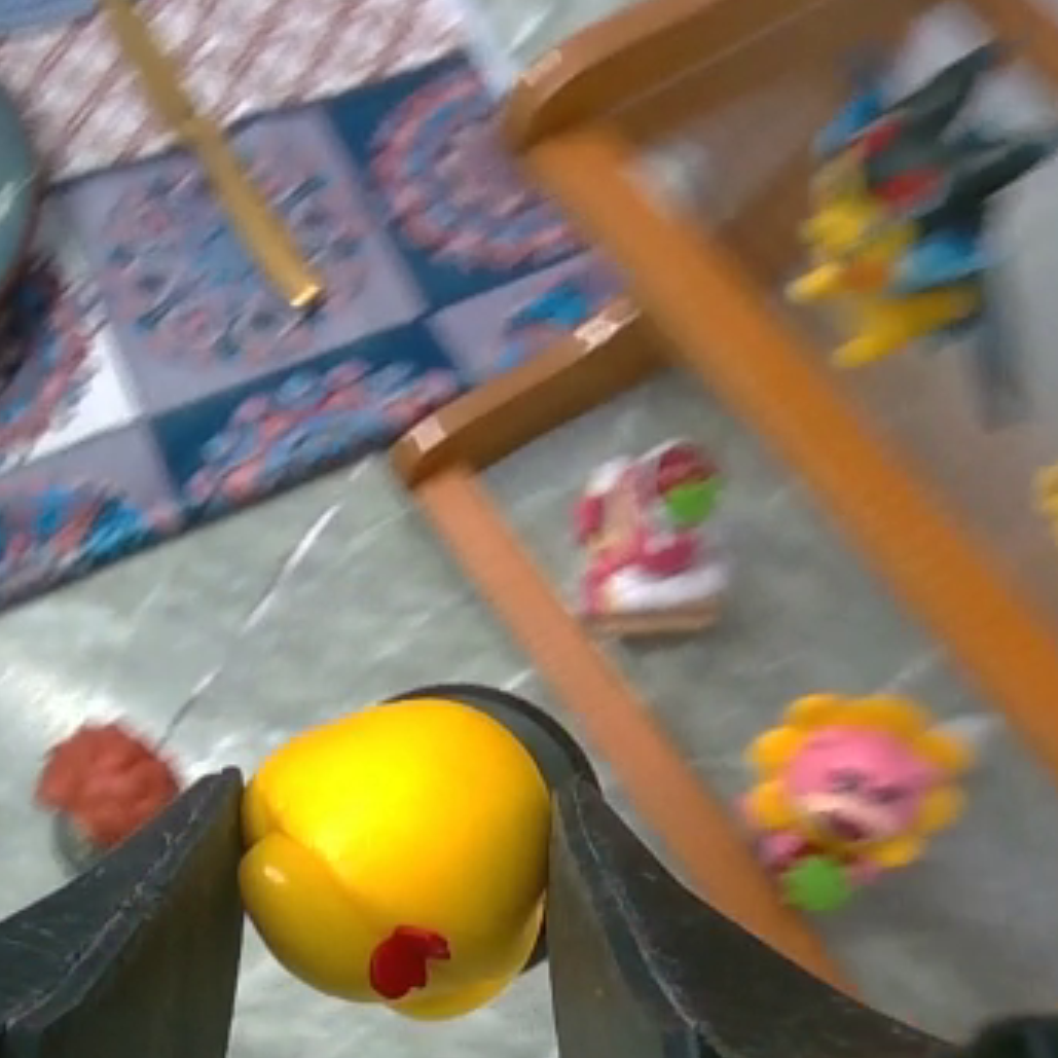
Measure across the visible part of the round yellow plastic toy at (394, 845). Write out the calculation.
Actual size: about 3.5 cm
Opposite edges: (385, 1004), (404, 702)
Apparent size = sqrt((404 - 385)^2 + (1004 - 702)^2) = 303 px
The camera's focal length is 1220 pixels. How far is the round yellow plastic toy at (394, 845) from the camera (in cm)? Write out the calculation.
Depth = focal length * actual size / apparent size = 1220 * 3.5 / 303 = 14.1 cm
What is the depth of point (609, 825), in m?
0.12
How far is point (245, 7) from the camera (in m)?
0.53
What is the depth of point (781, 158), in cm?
31.5
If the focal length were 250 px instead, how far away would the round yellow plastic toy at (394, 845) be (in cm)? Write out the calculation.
Depth = focal length * actual size / apparent size = 250 * 3.5 / 303 = 2.9 cm
